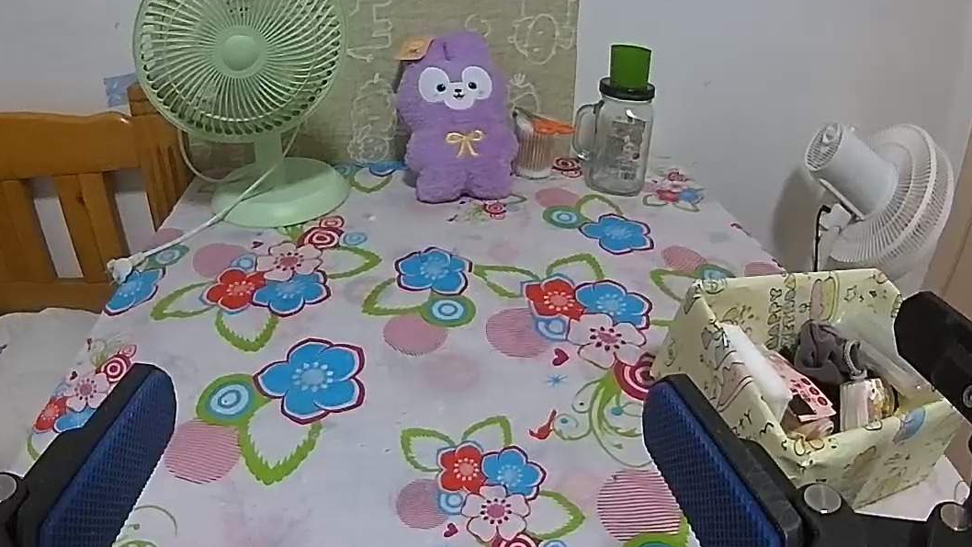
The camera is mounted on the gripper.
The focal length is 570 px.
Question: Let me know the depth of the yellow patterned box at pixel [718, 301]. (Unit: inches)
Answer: Close to 13.3 in.

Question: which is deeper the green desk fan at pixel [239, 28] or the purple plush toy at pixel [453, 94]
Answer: The purple plush toy.

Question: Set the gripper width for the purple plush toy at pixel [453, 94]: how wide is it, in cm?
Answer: Roughly 12.7 cm.

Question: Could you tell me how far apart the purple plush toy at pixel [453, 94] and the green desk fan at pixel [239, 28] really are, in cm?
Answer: Around 28.1 cm, point to point.

